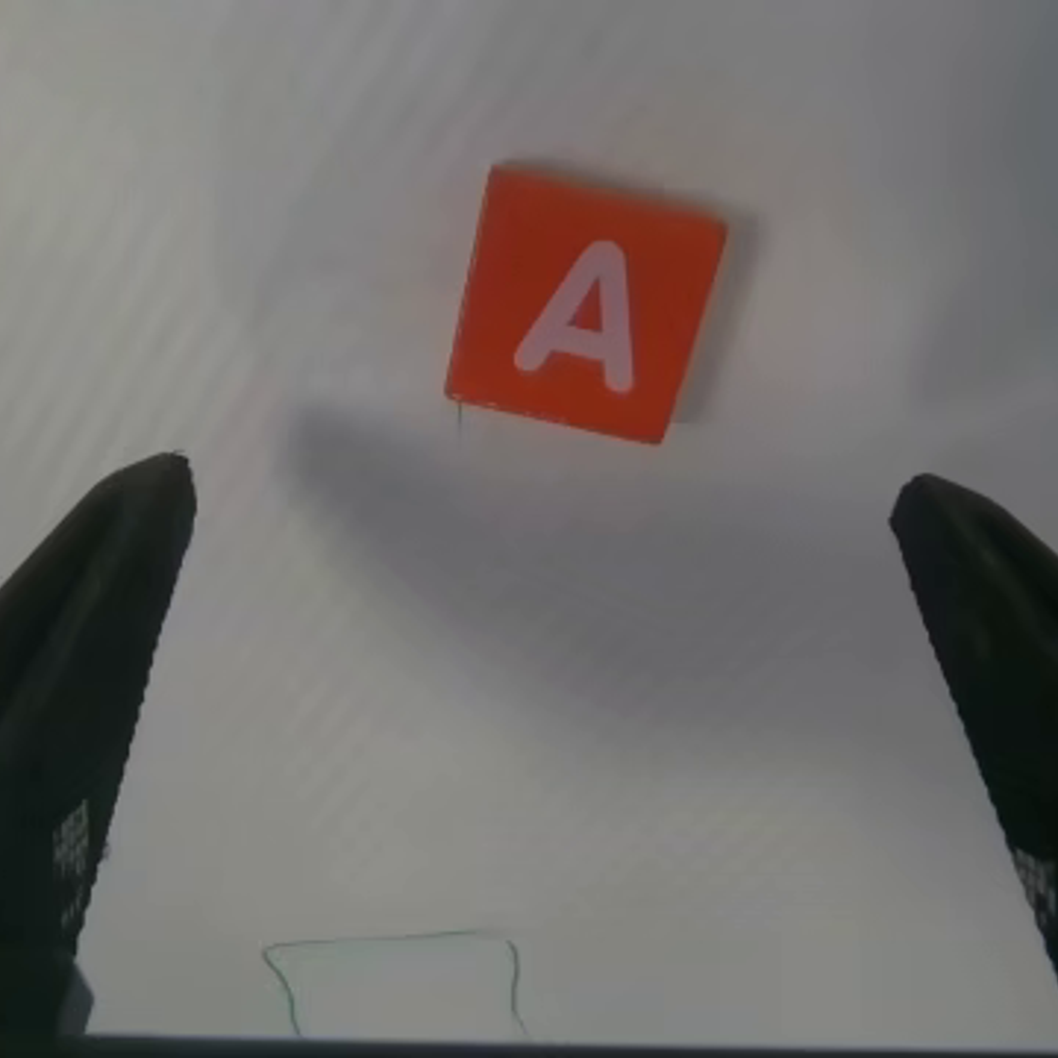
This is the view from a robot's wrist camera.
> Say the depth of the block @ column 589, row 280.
Approx. 119 millimetres.
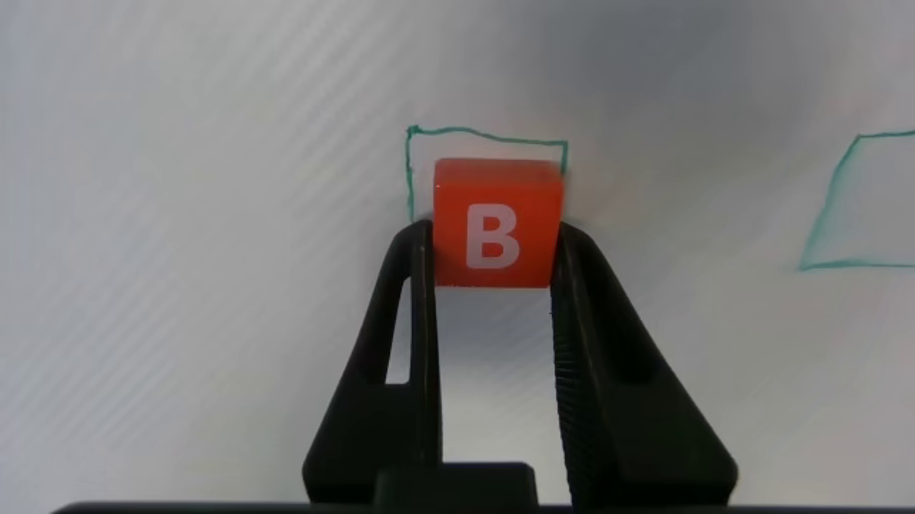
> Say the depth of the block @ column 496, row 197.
Approx. 106 millimetres.
